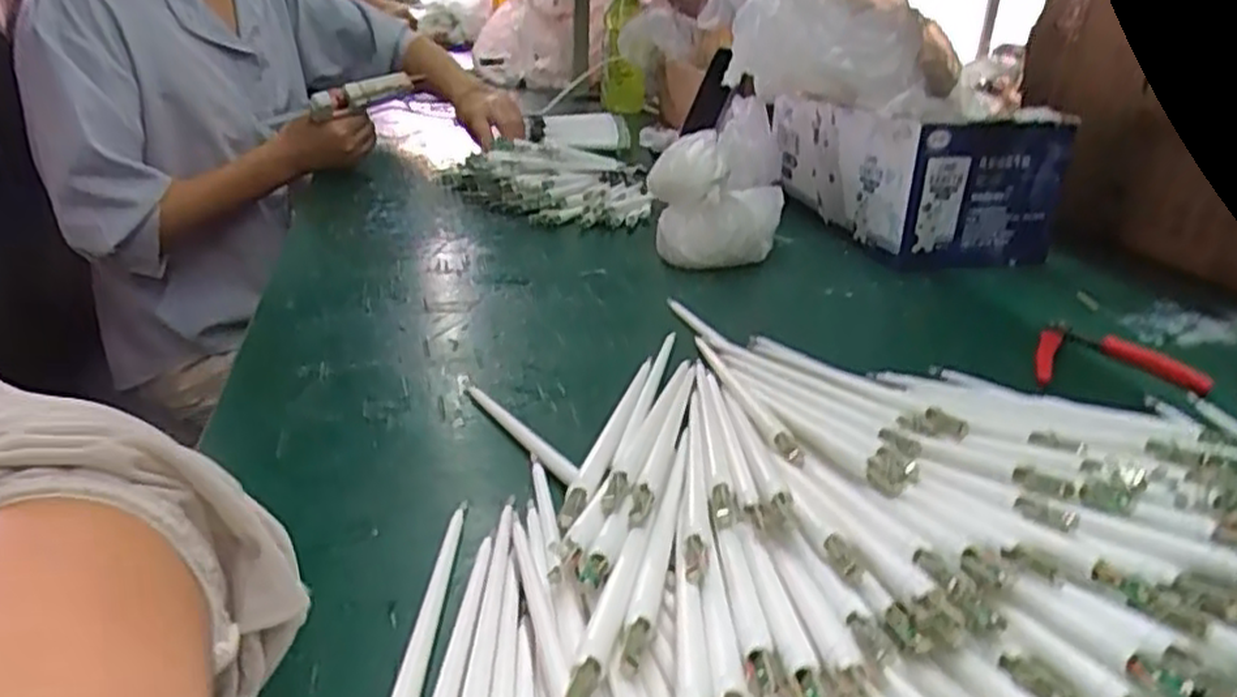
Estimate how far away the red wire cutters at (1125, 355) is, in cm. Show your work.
Endpoints: (1034, 365), (1211, 377)
Real span ≈ 12.4 cm
Span in the image = √((1211 − 1034)² + (377 − 365)²) = 177 px
Focal length ≈ 820 px
Depth = focal length × real span / span in the image = 820 × 12.4 / 177 = 57.4 cm
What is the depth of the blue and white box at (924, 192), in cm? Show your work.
Endpoints: (772, 129), (1072, 149)
Real span ≈ 31.3 cm
Span in the image = √((1072 − 772)² + (149 − 129)²) = 301 px
Depth = focal length × real span / span in the image = 820 × 31.3 / 301 = 85.3 cm
